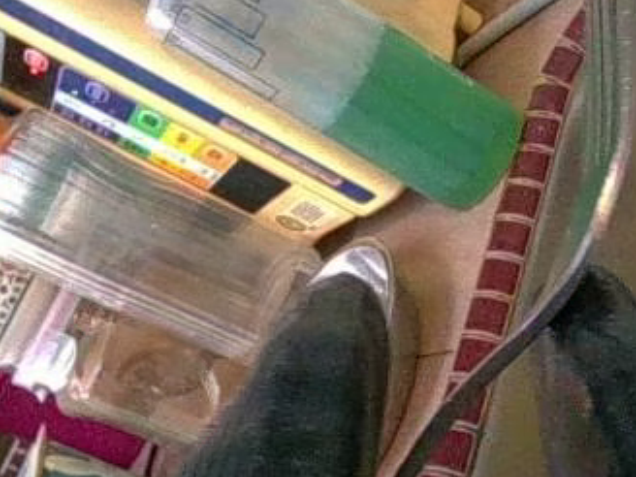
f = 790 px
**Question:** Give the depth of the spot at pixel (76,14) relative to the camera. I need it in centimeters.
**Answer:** about 35.9 cm

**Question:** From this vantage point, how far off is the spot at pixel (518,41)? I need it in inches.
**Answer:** about 16.2 in

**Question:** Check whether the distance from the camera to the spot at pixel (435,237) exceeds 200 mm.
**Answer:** yes

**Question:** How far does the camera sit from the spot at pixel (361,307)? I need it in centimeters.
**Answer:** about 8.3 cm

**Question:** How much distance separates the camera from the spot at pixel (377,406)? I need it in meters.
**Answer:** about 0.075 m

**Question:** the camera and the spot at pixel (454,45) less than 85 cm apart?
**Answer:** yes

